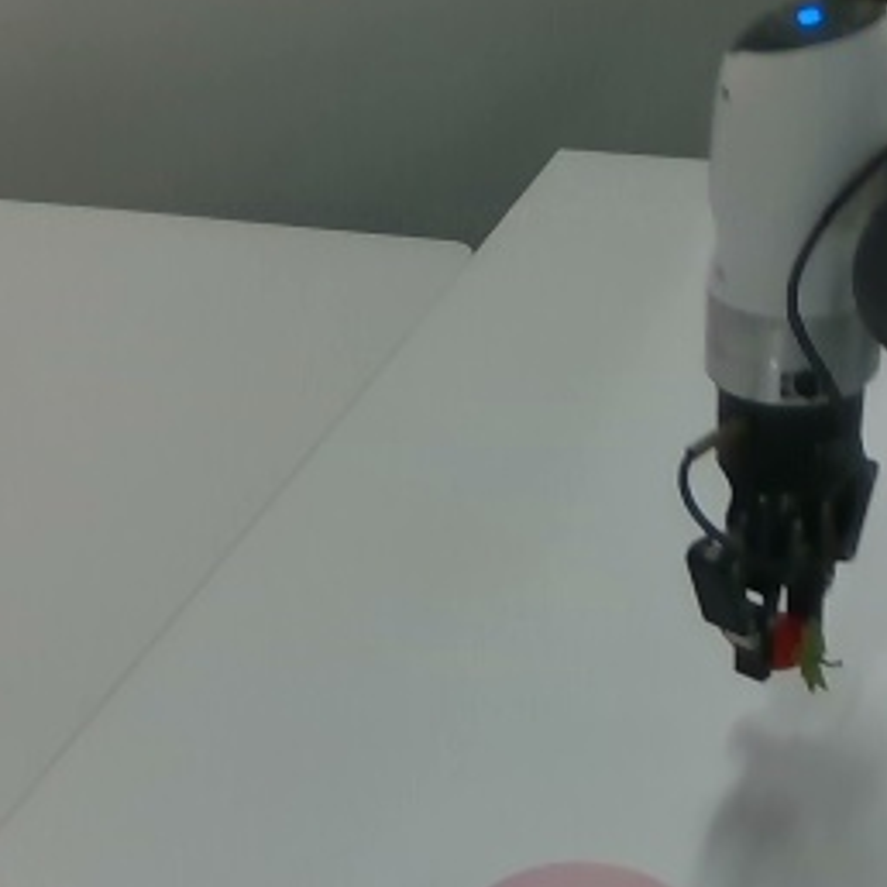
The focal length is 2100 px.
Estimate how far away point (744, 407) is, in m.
1.05
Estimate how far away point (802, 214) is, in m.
0.96
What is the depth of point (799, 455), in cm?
104.8
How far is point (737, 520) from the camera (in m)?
1.08
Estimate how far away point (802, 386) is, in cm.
101.0
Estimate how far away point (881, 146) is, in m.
0.96
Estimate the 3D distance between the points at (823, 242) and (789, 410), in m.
0.10
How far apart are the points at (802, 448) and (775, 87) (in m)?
0.18
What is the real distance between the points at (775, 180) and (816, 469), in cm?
15.8
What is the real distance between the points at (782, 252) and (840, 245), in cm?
2.7
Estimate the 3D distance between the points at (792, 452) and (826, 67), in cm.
19.5
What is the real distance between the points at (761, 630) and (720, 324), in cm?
17.7
